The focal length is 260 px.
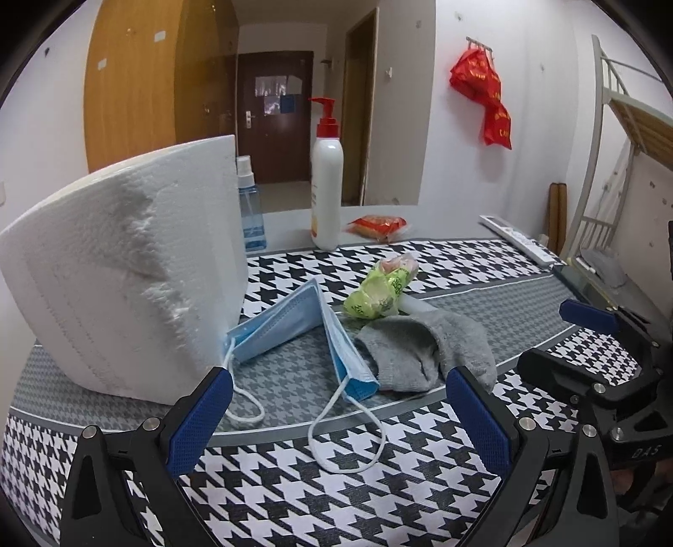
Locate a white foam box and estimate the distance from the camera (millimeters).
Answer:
[122,274], 84 millimeters

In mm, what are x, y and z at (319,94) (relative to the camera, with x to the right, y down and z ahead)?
(-266, -2743, 2807)

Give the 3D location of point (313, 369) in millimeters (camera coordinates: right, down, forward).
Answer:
(-20, 60, 194)

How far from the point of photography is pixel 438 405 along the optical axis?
16.8 centimetres

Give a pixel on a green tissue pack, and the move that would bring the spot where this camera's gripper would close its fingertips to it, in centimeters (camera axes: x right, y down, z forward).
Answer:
(379, 290), offset (3.4, -3.6, 8.5)

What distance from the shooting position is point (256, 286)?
10.83 inches

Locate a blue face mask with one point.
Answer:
(295, 328)

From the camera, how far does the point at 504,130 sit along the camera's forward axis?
3.432 feet

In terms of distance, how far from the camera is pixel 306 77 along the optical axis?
8.561ft

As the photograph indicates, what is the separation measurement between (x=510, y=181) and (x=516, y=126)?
40.9cm

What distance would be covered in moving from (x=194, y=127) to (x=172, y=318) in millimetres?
1654

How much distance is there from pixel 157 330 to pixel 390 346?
0.556ft

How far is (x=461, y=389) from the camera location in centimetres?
9.2

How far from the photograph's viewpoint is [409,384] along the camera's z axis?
0.551ft

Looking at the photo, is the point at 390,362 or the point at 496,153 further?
the point at 496,153

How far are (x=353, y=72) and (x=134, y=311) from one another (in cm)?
286.1

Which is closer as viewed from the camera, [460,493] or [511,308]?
[460,493]

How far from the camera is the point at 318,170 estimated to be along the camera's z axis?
0.28 meters

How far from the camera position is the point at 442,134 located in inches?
43.75
